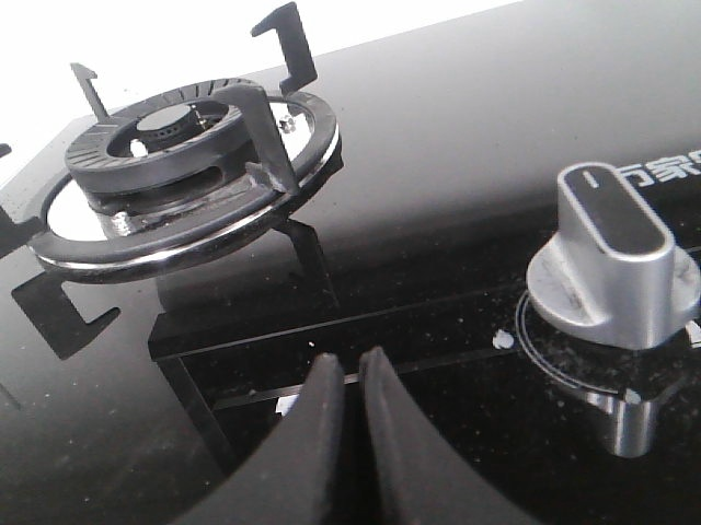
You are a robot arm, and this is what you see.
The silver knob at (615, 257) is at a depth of 13.1 cm.
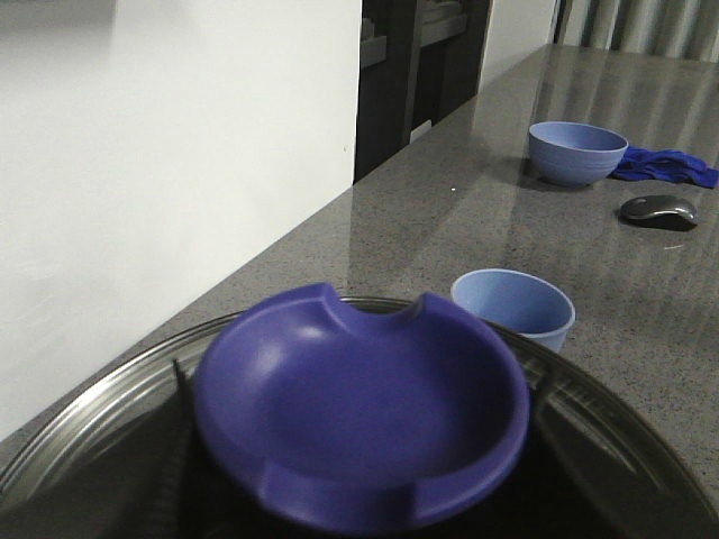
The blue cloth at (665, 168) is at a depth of 92.1 cm.
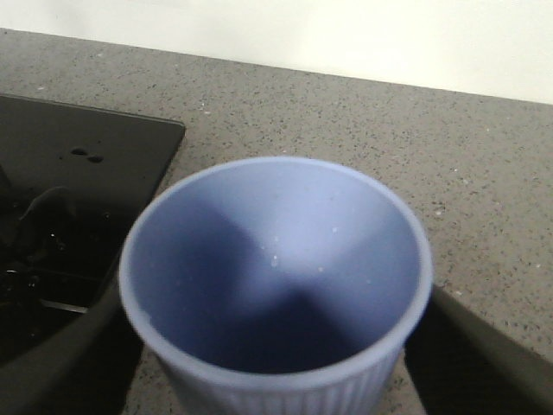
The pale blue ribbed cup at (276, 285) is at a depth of 14.9 cm.
